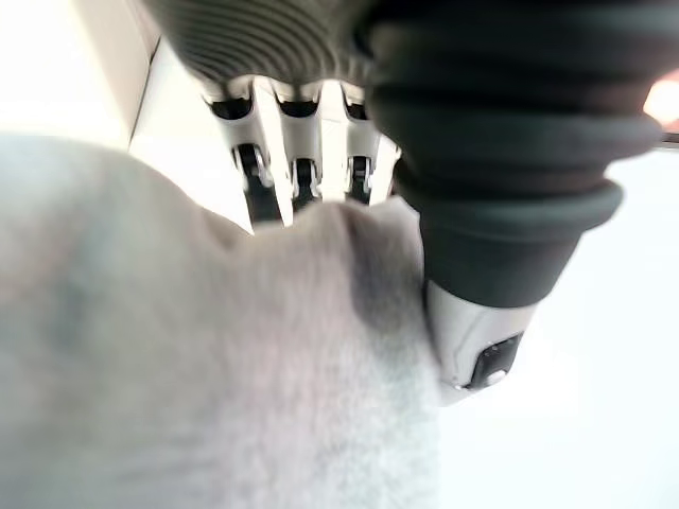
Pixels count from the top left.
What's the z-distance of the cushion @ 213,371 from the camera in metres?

approx. 0.079 metres

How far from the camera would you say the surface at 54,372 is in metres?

approx. 0.061 metres

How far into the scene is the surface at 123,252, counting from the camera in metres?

approx. 0.073 metres

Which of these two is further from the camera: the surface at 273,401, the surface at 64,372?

the surface at 273,401

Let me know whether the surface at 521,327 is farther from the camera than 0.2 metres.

no

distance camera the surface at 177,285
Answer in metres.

approx. 0.078 metres

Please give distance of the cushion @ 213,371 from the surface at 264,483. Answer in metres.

approx. 0.030 metres

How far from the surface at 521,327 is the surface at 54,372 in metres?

approx. 0.107 metres

